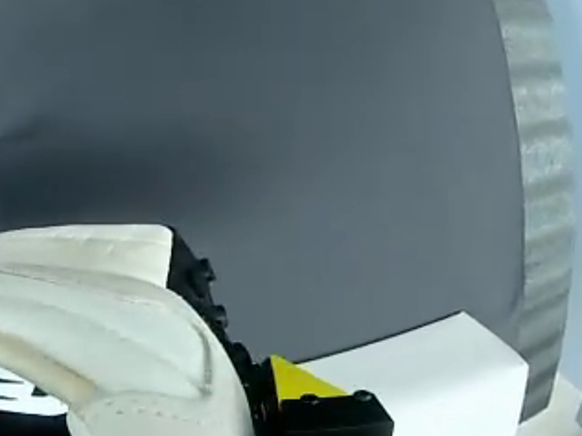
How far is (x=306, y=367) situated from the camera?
0.429m

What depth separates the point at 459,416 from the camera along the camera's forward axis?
331mm

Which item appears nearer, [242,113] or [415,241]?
[242,113]

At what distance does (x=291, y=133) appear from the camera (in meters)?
0.388

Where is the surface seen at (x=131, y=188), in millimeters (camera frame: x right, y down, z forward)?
(-160, -30, 369)

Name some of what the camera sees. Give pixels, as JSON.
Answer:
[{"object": "heel wall", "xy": [159, 387]}]

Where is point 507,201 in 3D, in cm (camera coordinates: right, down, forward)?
(28.4, -2.0, 45.2)

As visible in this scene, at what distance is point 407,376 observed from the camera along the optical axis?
1.223 feet

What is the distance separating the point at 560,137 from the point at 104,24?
1.977ft

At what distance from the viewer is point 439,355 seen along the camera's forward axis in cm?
39.3

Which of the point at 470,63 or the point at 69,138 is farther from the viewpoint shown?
the point at 470,63

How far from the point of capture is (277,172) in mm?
393

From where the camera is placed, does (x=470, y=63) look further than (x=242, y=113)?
Yes

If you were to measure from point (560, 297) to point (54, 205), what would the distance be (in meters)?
0.727

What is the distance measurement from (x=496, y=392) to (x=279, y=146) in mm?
345

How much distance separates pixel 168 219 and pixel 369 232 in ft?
0.707

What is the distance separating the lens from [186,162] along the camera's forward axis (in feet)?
1.231

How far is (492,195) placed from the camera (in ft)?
1.465
